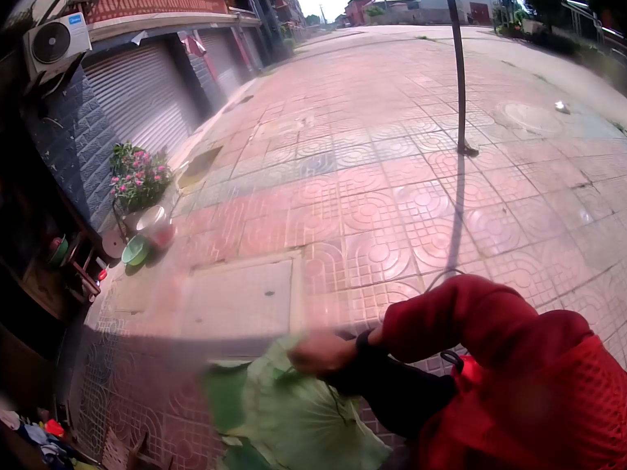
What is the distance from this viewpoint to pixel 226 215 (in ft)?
5.98

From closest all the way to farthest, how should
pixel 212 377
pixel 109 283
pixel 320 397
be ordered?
pixel 320 397 → pixel 212 377 → pixel 109 283

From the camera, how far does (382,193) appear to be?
5.049 ft

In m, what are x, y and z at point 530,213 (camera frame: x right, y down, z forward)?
(1.334, -0.133, 1.116)

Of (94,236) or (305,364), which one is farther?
(94,236)

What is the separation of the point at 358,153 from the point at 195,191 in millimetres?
1638

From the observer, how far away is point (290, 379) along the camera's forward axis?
2.735ft

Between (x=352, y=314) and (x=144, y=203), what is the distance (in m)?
2.34

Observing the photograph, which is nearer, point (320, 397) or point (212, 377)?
point (320, 397)

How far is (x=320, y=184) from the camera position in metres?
1.75

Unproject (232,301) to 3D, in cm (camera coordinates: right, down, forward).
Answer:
(-43.3, 35.5, 126.4)

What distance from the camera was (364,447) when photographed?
58.7cm

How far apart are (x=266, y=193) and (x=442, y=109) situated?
233.7 centimetres

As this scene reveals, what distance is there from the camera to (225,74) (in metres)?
5.51

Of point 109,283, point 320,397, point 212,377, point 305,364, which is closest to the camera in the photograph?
point 305,364

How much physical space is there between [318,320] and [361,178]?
41.52 inches

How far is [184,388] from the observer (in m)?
0.94

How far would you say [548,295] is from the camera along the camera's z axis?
74.6cm

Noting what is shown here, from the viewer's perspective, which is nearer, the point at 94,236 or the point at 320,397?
the point at 320,397

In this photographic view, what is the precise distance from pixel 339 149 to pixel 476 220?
129.2 centimetres

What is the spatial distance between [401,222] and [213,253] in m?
1.20

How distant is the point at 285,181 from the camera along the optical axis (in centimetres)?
191.1

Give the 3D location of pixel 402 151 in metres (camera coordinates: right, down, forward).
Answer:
(0.705, -0.674, 1.849)
